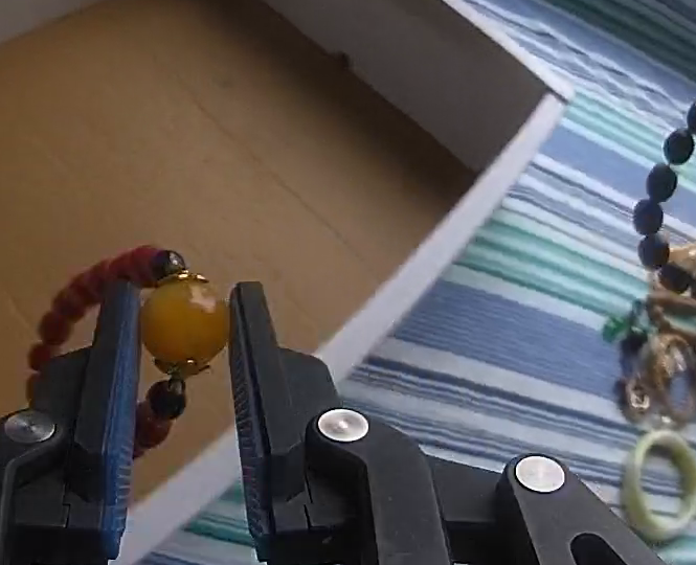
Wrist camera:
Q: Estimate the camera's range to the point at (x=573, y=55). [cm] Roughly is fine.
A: 62 centimeters
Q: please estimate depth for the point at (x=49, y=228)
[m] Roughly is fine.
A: 0.32 meters
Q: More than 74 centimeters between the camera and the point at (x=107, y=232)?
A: no
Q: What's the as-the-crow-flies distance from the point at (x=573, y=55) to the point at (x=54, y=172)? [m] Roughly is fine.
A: 0.53 meters
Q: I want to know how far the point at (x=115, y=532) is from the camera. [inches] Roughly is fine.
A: 3 inches
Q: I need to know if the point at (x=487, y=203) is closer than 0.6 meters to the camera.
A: yes
